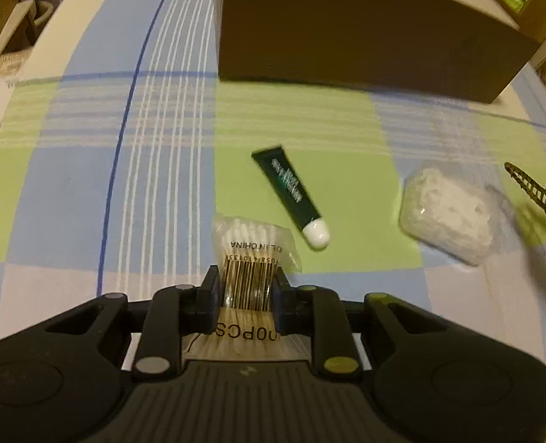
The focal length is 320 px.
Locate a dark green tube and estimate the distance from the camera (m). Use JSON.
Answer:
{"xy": [290, 190], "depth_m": 0.214}

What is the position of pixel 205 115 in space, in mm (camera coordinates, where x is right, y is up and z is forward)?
(-53, 84, 240)

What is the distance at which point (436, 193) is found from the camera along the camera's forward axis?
22.1 cm

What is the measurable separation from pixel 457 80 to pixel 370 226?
0.684 feet

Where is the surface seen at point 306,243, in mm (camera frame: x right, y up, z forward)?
(22, -14, 213)

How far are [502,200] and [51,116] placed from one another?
1.410 ft

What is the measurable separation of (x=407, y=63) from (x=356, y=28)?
0.240 feet

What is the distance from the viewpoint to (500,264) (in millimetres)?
236

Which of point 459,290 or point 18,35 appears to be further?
point 18,35

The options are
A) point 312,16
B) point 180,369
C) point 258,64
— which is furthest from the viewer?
point 258,64

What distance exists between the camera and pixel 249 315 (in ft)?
0.46

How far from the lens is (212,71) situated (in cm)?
25.9

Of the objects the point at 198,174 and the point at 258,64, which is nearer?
the point at 198,174

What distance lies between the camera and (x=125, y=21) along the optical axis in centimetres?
26.7

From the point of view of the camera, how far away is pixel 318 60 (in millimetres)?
247

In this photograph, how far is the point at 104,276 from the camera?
0.583 ft

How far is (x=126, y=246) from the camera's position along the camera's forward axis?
18.8 cm

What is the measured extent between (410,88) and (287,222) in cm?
20.7
